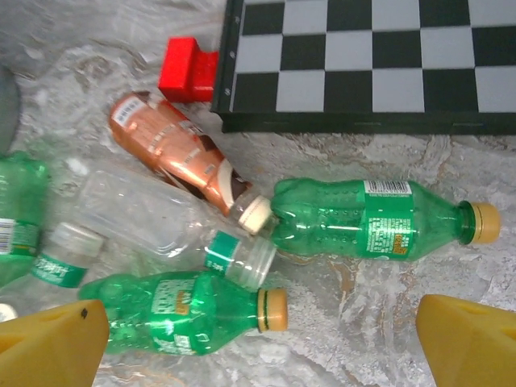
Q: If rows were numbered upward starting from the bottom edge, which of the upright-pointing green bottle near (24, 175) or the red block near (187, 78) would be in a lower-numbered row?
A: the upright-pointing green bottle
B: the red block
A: A
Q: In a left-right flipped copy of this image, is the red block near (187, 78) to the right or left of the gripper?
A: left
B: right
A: B
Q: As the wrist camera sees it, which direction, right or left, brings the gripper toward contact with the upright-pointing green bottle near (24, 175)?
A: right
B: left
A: B
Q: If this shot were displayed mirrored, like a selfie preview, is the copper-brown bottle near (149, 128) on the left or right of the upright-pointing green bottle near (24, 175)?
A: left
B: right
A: A
